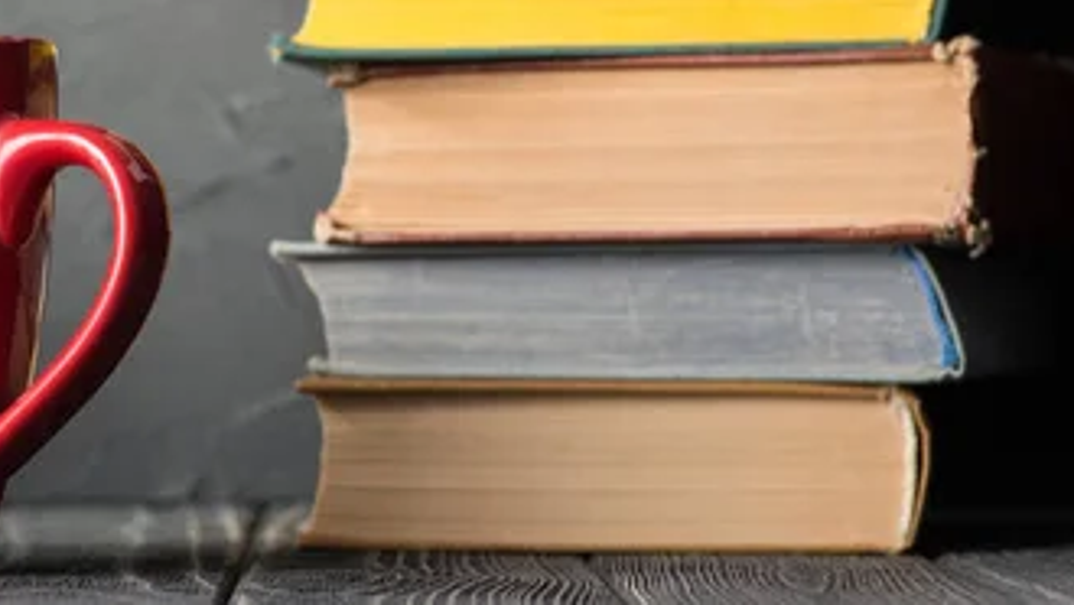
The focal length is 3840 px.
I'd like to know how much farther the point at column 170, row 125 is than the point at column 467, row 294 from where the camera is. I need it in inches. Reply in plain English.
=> The point at column 170, row 125 is farther by 5.6 inches.
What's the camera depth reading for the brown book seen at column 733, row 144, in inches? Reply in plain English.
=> About 31.7 inches.
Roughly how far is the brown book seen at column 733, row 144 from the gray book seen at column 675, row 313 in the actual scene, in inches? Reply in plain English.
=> Around 1.5 inches.
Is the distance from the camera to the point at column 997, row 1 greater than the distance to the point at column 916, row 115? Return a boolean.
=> True
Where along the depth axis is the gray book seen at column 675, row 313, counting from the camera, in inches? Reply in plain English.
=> The gray book seen at column 675, row 313 sits about 31.7 inches away.
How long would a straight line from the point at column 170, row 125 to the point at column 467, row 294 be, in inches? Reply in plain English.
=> It comes to 6.2 inches.
